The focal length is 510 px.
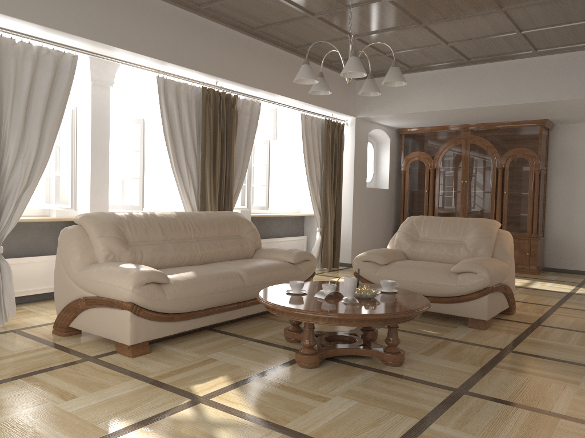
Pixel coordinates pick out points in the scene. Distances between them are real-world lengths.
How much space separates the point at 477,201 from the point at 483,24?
344 cm

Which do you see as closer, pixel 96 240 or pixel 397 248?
pixel 96 240

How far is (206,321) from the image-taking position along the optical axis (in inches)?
147

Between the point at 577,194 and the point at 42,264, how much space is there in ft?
24.1

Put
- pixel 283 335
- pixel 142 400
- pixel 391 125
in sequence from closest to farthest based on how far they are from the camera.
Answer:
pixel 142 400
pixel 283 335
pixel 391 125

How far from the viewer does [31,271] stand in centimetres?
465

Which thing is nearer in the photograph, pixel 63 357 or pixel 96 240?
pixel 63 357

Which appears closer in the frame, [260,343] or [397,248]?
[260,343]

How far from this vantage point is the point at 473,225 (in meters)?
4.85

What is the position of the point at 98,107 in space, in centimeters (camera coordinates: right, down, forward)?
(-185, -107, 483)

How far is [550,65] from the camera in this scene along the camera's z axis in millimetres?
6107

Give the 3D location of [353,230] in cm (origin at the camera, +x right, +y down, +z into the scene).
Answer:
(95, 17, 782)

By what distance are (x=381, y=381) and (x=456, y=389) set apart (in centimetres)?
41

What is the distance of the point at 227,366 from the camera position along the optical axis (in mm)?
3100

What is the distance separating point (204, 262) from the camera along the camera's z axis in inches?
173

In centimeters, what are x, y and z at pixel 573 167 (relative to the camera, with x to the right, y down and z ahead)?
(429, -78, 774)

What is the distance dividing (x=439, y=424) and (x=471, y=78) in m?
5.39

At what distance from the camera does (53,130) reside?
412 cm

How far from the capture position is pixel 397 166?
896 cm

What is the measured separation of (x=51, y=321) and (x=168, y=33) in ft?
9.16

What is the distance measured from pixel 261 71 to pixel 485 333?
3.75 metres

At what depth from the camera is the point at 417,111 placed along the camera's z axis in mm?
7111

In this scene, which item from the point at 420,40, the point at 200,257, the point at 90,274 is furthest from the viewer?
the point at 420,40
